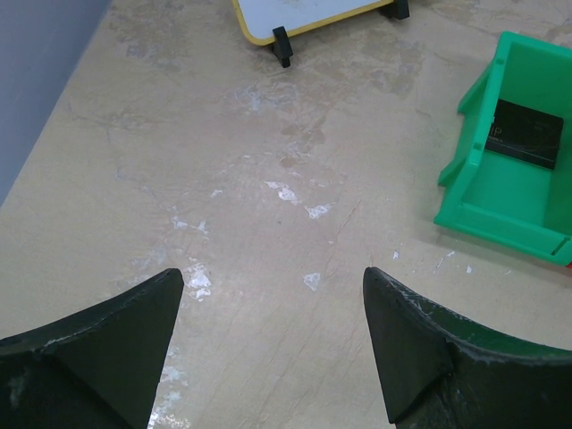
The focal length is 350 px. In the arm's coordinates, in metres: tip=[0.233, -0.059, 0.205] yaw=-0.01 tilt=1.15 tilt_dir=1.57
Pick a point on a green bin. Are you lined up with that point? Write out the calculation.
Green bin: pixel (505, 200)
Going straight down, the gripper lands at: (286, 306)
Gap right in the picture ≈ 0.224 m
Gap up in the picture ≈ 0.102 m
Picture right, in the arm's axes = (cos(yaw), sin(yaw)) = (cos(-0.01), sin(-0.01)) = (1.000, -0.010)
Picture up, in the arm's axes = (-sin(yaw), cos(yaw)) = (0.010, 1.000)
Move = gap right * picture right + gap up * picture up = 0.224 * (1.000, -0.010) + 0.102 * (0.010, 1.000) = (0.225, 0.100) m
Target = tip + move = (0.233, -0.059) + (0.225, 0.100) = (0.458, 0.041) m
Length of the move = sqrt(0.225^2 + 0.100^2) = 0.246 m
Lined up (within 0.02 m)? 0.246 >= 0.02, so no
